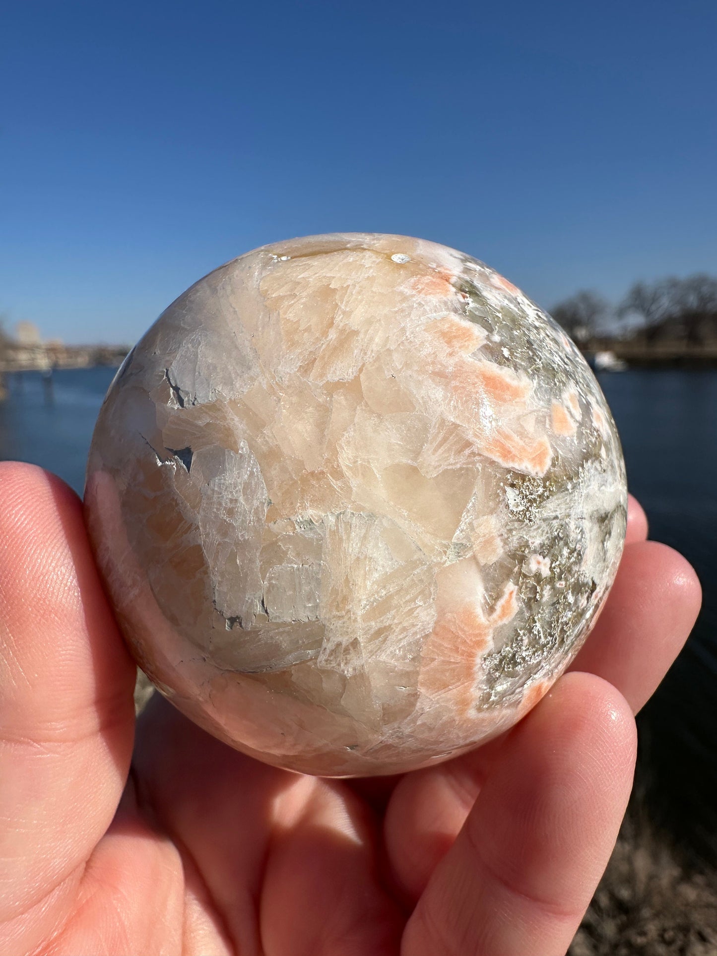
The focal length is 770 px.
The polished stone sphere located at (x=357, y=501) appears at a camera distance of 8.6 cm.
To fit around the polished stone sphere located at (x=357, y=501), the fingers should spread 6.4 cm.
